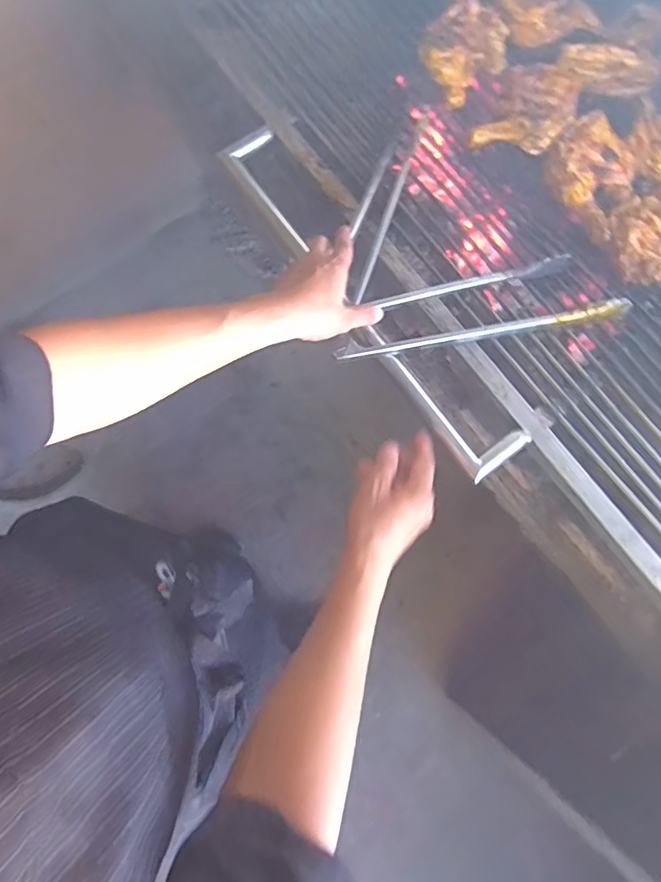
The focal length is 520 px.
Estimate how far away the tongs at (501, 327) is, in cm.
60.1
